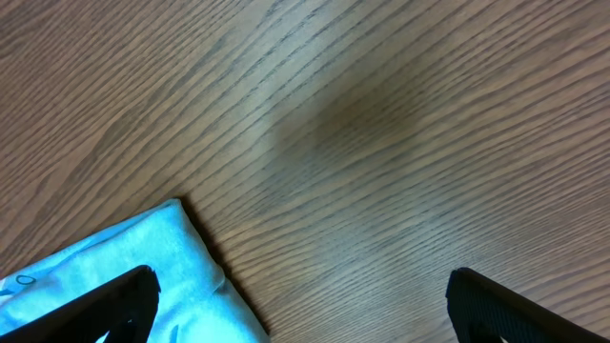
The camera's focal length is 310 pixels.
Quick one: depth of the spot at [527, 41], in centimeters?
19 centimeters
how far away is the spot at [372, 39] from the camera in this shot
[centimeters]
20 centimeters
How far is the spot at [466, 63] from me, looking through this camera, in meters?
0.20 meters
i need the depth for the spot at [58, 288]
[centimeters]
28 centimeters
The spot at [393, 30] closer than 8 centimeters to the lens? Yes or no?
No
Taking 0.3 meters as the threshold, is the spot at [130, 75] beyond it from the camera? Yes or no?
No
